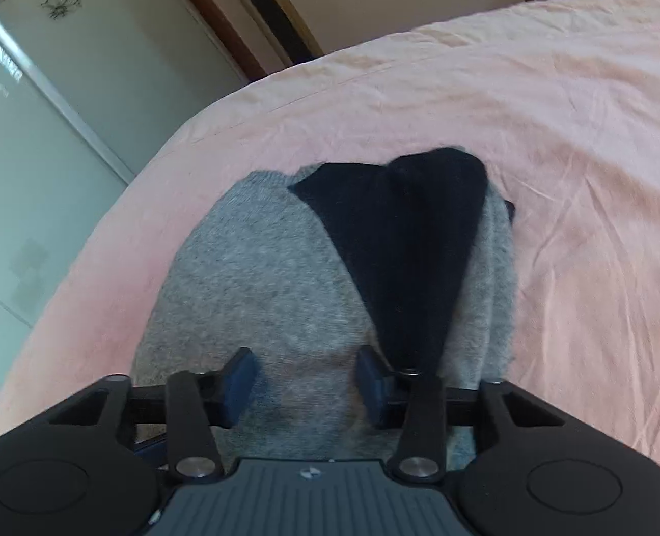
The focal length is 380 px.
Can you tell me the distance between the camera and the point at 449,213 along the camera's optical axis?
0.512 feet

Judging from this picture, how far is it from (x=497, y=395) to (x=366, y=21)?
134.5 centimetres

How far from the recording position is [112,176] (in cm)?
83.9

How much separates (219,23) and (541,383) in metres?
1.539

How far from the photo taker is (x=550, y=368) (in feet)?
0.427

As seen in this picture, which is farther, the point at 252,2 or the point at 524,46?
the point at 252,2

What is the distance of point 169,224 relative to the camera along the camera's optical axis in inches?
15.61

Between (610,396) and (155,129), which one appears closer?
(610,396)

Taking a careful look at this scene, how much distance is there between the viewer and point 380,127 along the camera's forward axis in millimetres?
311

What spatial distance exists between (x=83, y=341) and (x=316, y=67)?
1.596ft

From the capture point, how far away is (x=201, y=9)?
1.142 meters

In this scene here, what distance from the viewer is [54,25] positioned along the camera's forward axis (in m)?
0.669

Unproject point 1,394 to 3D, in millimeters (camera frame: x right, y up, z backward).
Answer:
(-516, -203, -403)

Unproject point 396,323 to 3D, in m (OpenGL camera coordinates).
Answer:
(0.025, -0.020, -0.137)

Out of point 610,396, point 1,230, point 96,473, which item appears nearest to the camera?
point 96,473

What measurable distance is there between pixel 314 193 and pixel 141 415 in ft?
0.523

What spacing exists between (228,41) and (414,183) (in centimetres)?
144.3

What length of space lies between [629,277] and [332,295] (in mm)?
136

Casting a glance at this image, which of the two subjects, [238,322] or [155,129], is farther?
[155,129]

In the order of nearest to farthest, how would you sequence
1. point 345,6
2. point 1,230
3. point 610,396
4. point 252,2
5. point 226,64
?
1. point 610,396
2. point 1,230
3. point 252,2
4. point 345,6
5. point 226,64

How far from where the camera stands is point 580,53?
240 millimetres

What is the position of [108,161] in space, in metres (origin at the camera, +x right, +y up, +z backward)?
(-0.562, 0.275, -0.823)

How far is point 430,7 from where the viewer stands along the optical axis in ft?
3.284
